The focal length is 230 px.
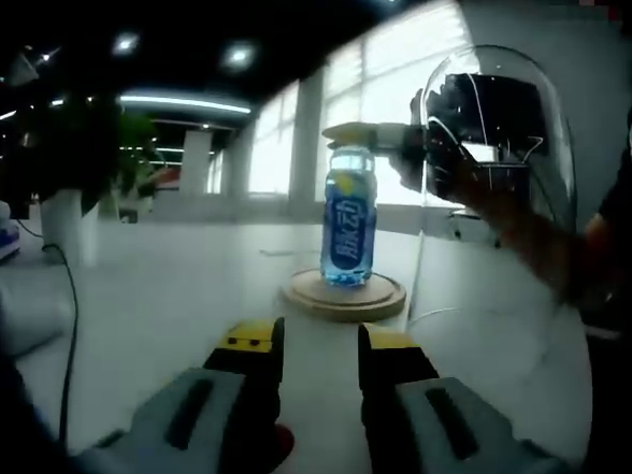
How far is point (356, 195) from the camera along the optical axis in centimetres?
27.2

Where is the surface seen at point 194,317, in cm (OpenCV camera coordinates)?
(-14.2, 9.4, 22.6)

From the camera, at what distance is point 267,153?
3.260 metres

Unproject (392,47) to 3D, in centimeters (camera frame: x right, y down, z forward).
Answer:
(64.3, -166.3, 140.7)

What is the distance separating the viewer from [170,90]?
8.016 feet

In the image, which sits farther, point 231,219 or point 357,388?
point 231,219

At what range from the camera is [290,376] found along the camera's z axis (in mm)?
152

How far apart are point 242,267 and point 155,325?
279 mm

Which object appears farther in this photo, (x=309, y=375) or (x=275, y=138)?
(x=275, y=138)

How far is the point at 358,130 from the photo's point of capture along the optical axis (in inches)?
9.97

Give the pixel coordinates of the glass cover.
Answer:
(496, 184)

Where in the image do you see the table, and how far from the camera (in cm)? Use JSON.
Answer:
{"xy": [154, 298], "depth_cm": 24.9}

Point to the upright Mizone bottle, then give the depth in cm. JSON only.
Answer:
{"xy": [346, 219], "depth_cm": 28.0}

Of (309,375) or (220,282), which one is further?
(220,282)

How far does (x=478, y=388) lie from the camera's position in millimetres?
111

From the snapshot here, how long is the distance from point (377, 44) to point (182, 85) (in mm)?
2810

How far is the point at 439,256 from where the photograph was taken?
599 millimetres

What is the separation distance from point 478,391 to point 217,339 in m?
0.231

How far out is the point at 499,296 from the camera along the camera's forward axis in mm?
282

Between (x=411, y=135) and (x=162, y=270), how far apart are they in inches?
18.82
